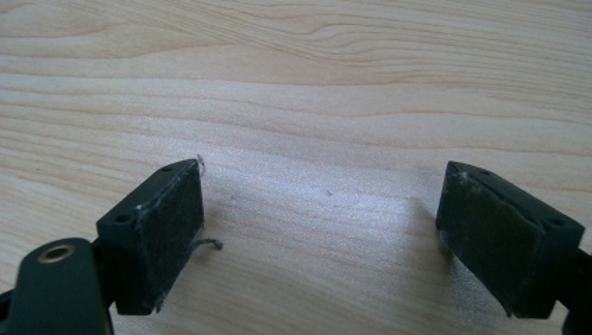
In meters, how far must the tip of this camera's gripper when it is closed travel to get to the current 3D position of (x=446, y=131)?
0.054

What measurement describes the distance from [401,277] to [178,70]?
4.71 inches

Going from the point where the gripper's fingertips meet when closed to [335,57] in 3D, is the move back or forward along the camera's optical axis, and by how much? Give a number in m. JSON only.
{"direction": "forward", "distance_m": 0.023}

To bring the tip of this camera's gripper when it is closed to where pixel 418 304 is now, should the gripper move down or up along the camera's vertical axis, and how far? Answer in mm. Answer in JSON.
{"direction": "down", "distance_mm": 34}

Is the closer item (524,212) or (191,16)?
(524,212)

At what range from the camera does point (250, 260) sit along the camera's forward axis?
95mm

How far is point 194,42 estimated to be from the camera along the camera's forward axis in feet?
0.459

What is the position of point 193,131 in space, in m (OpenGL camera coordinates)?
(-0.039, 0.014, -0.117)

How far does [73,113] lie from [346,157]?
0.361 ft

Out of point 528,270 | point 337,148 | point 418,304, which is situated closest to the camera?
point 528,270

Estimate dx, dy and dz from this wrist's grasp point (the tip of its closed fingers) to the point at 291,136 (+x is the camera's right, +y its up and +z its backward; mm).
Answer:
(-10, 18, -4)

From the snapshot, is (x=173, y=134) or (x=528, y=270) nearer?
(x=528, y=270)

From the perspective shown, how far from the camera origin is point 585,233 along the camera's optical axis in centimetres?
10.0

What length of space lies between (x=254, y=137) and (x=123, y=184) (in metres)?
0.049

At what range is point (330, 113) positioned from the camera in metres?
0.121

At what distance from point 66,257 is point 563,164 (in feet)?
0.499

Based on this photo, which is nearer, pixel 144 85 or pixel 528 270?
pixel 528 270

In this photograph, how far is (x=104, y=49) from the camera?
0.452ft

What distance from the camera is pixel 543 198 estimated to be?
104mm

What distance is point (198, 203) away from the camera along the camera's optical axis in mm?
88

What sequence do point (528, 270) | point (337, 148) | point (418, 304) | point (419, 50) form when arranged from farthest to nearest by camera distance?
1. point (419, 50)
2. point (337, 148)
3. point (418, 304)
4. point (528, 270)

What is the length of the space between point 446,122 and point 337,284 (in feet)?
0.249

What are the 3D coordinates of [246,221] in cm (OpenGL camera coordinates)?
(-1.6, -1.8, -10.1)

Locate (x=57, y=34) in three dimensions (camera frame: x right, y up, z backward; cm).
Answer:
(-11.2, 6.3, -14.3)

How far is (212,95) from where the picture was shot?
125 millimetres

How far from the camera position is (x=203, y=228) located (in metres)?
0.100

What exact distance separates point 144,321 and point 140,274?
0.035 metres
